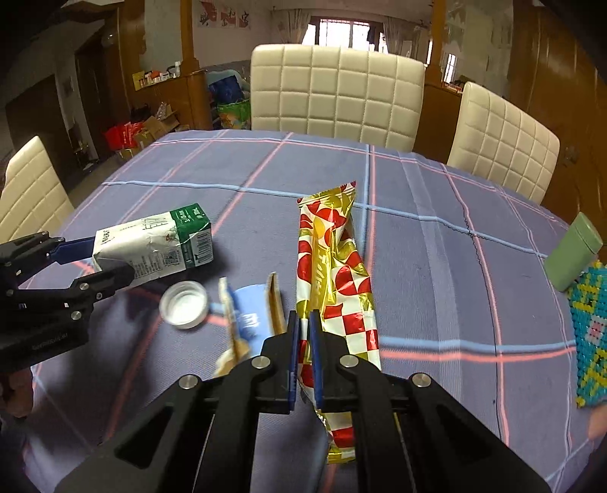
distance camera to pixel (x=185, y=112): 171.9 cm
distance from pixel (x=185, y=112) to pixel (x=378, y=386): 249.3 cm
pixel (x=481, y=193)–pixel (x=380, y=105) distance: 28.8 cm
